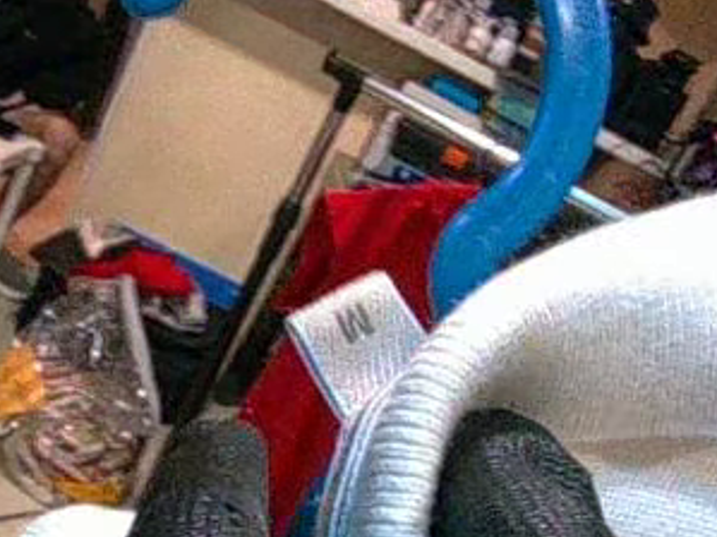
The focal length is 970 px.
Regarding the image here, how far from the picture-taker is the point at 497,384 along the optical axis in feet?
0.284

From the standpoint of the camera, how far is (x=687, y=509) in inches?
3.89

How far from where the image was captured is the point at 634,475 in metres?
0.098

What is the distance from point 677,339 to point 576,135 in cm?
2.9

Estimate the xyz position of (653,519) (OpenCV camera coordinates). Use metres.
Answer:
(0.029, 0.025, 0.098)

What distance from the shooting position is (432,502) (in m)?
0.078

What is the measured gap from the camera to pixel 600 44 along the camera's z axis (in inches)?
4.43

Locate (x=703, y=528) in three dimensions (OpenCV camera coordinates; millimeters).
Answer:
(34, 26, 99)

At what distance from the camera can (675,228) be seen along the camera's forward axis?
0.308 ft

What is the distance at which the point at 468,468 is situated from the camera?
0.078 metres

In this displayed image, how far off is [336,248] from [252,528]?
0.875 meters

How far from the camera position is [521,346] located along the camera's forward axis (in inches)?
3.39

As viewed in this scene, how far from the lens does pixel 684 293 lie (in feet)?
0.302

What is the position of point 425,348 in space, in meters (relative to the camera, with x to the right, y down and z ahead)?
(0.006, 0.007, 0.083)
